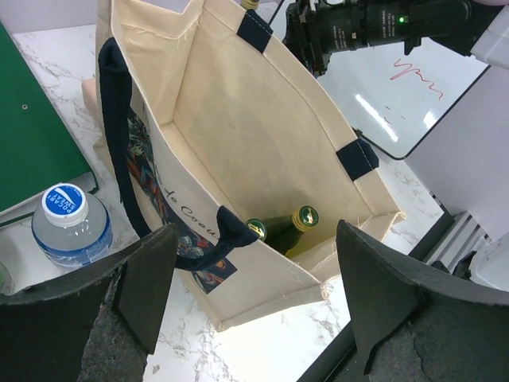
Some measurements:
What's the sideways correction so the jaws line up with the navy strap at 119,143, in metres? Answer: 0.138 m to the left.
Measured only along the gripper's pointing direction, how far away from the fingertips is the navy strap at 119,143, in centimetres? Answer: About 15.5 cm.
